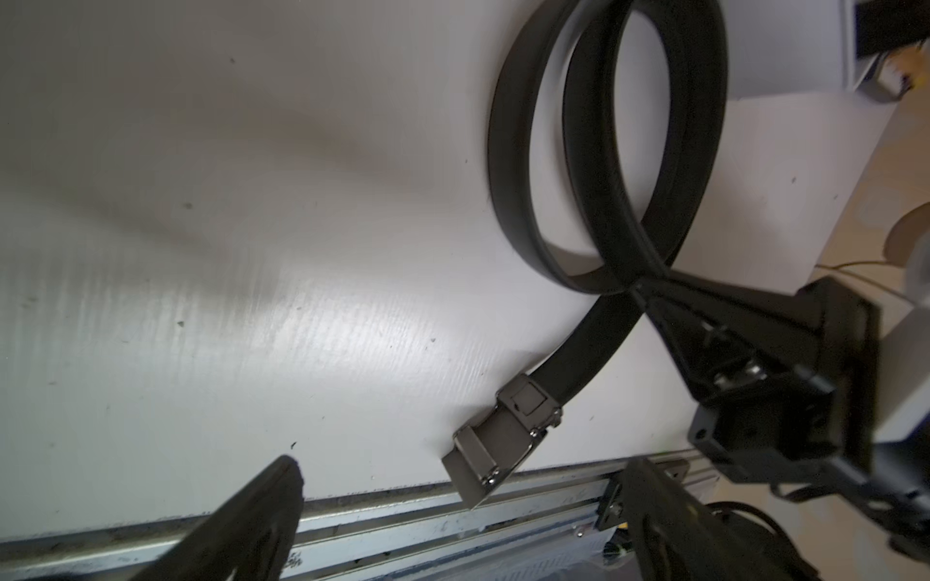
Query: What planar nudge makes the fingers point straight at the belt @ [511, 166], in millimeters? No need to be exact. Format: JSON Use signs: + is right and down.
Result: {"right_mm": 24, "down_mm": -66}
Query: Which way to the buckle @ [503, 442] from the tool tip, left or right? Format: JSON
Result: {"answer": "right"}
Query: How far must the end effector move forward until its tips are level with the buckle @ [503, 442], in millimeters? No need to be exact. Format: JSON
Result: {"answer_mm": 88}
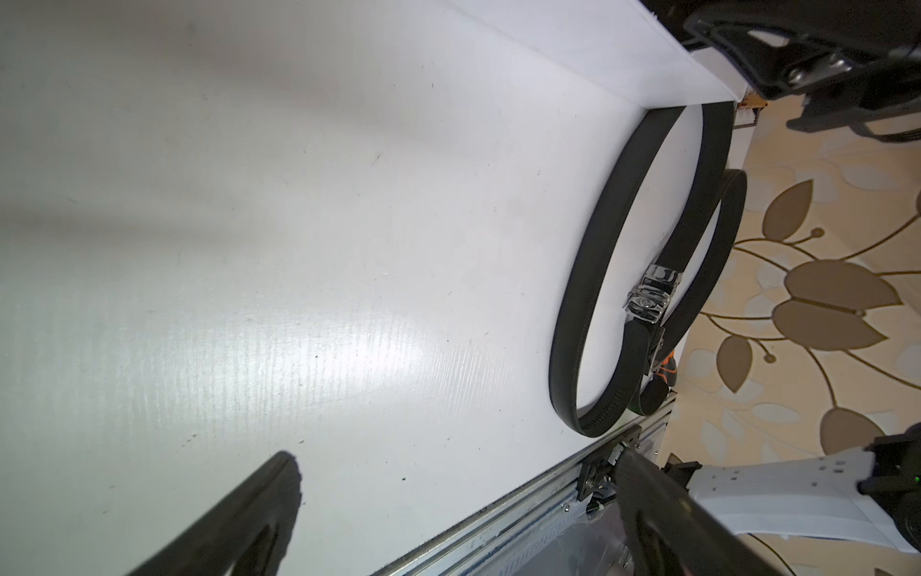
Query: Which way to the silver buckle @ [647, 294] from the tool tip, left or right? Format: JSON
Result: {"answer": "right"}
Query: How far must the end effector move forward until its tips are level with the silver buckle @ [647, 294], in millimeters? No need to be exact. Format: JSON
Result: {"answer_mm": 310}
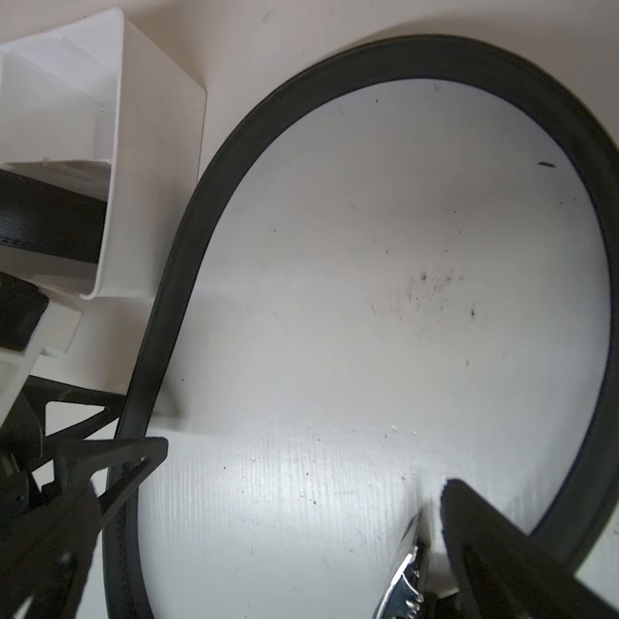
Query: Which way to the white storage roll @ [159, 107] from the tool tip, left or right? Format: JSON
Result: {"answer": "left"}
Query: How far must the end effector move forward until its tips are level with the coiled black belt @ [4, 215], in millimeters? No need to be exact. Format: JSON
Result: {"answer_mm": 130}
